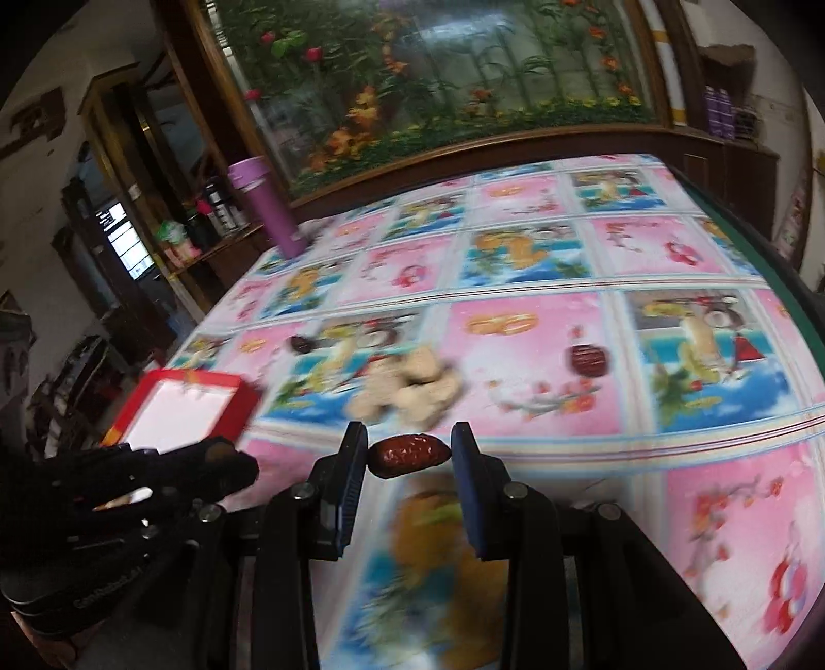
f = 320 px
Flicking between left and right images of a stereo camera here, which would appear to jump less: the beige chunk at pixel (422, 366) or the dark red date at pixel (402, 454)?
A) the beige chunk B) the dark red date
A

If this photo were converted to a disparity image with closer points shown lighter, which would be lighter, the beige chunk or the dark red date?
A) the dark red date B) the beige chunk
A

